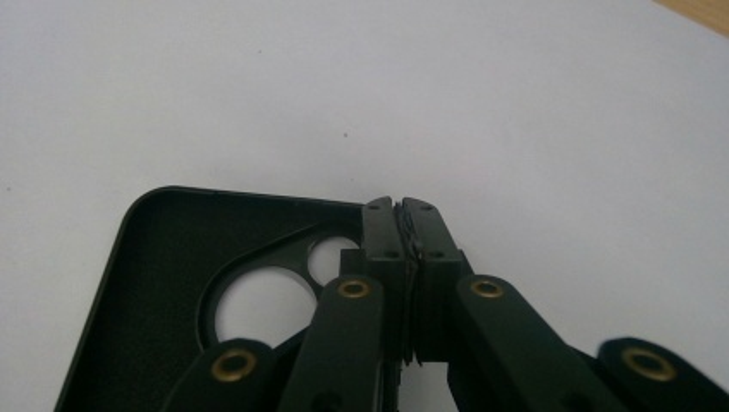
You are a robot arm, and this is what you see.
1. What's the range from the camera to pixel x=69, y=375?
Seen from the camera, pixel x=69, y=375 lies at a depth of 9.9 centimetres.
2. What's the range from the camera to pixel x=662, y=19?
Seen from the camera, pixel x=662, y=19 lies at a depth of 20.2 centimetres.
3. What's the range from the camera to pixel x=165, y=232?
Seen from the camera, pixel x=165, y=232 lies at a depth of 9.8 centimetres.
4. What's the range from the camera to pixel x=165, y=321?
Seen from the camera, pixel x=165, y=321 lies at a depth of 9.0 centimetres.
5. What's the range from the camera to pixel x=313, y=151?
Seen from the camera, pixel x=313, y=151 lies at a depth of 13.9 centimetres.
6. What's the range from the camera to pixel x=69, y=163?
Seen from the camera, pixel x=69, y=163 lies at a depth of 12.6 centimetres.
